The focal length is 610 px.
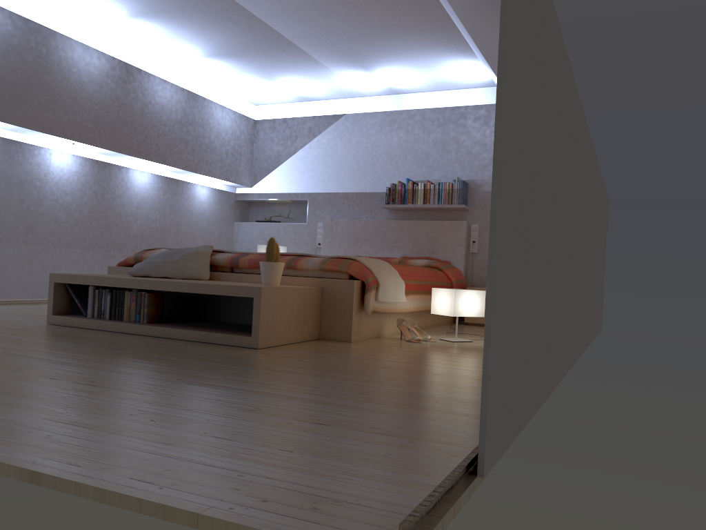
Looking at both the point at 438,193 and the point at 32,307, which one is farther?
the point at 438,193

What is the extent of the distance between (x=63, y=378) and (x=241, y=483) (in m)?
1.18

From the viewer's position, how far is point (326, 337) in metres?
3.57

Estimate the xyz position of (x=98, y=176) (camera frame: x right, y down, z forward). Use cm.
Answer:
(-234, -81, 561)

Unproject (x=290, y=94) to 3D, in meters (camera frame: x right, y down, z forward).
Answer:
(-0.70, -1.93, 6.90)

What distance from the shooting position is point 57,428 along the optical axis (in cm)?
143

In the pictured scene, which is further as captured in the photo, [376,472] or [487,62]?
[487,62]

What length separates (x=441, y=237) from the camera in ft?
20.8

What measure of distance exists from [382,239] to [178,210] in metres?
2.22

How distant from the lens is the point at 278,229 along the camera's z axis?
728cm

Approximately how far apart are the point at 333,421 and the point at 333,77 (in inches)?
204

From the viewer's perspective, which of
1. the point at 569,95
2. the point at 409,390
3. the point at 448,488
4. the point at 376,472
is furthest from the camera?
the point at 569,95

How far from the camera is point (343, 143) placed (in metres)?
6.96

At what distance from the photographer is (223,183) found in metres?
7.23

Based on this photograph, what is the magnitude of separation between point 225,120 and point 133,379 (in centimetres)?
532

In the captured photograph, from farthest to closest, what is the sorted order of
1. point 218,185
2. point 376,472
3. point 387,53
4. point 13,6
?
1. point 218,185
2. point 387,53
3. point 13,6
4. point 376,472

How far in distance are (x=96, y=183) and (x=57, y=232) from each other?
623 mm

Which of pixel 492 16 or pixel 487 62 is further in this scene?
pixel 487 62

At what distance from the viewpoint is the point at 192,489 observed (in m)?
1.08

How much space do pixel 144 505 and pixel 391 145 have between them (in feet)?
19.6

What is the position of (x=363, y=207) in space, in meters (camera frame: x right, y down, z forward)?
(0.12, -0.64, 6.82)

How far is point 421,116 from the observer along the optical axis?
21.6 ft

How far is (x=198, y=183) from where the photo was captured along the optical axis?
6892 millimetres
